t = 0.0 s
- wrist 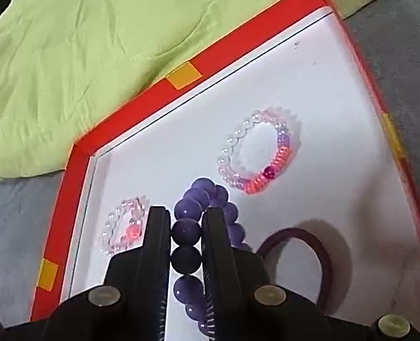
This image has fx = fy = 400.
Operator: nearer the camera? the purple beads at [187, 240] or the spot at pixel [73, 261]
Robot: The purple beads at [187, 240]
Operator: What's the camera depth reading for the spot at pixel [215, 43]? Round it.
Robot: About 11 inches
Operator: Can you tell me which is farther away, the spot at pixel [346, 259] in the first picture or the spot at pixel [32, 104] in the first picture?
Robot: The spot at pixel [32, 104] in the first picture
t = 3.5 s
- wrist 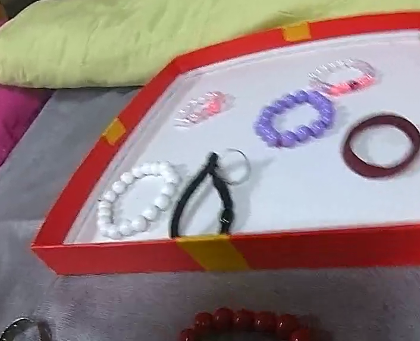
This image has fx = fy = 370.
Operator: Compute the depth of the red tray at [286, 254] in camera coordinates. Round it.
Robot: About 6 inches
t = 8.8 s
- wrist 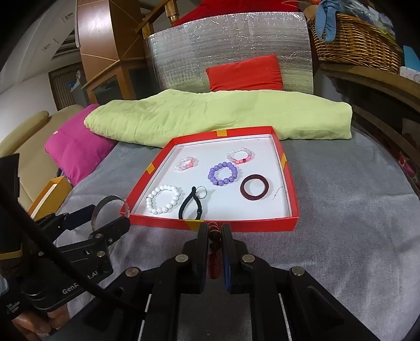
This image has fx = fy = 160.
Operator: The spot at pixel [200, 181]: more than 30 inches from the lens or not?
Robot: No
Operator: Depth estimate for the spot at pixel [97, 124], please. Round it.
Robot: About 17 inches
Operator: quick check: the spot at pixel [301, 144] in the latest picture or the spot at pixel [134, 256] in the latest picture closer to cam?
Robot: The spot at pixel [134, 256] in the latest picture
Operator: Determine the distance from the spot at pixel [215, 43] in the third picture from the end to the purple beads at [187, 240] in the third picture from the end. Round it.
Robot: About 8 inches
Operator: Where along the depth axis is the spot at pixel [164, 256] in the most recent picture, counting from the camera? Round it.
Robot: About 7 inches
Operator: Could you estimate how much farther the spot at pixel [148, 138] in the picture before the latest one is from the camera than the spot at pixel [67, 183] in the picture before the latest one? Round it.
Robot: About 2 inches
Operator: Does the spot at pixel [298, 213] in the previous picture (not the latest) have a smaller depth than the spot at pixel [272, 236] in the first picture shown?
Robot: Yes
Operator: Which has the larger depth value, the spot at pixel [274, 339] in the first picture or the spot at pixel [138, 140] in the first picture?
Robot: The spot at pixel [138, 140] in the first picture
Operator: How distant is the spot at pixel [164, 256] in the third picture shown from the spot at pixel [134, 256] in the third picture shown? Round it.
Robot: About 2 inches
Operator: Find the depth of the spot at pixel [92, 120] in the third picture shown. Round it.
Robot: About 17 inches
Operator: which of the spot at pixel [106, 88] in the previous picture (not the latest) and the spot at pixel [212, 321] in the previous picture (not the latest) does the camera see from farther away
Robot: The spot at pixel [106, 88] in the previous picture (not the latest)
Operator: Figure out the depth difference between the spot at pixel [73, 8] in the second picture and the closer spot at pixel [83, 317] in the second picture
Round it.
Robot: About 13 inches
